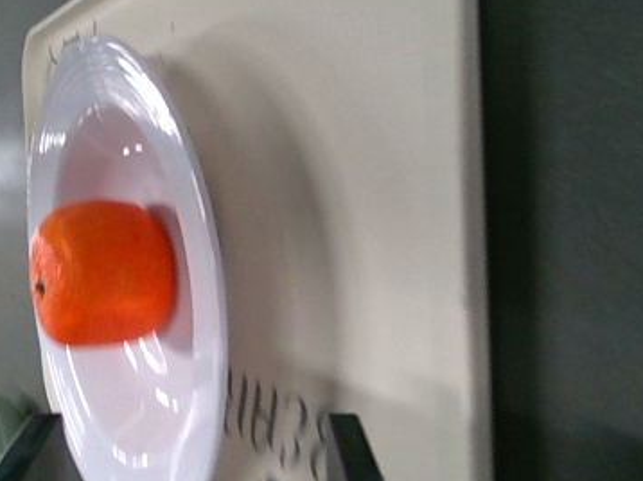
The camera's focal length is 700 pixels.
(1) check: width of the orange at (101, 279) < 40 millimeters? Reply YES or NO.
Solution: NO.
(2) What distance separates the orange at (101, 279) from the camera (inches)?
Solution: Close to 11.4 inches.
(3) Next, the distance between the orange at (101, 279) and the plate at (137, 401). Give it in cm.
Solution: Roughly 8.6 centimeters in a straight line.
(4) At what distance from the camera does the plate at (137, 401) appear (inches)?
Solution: Looks like 13.6 inches.
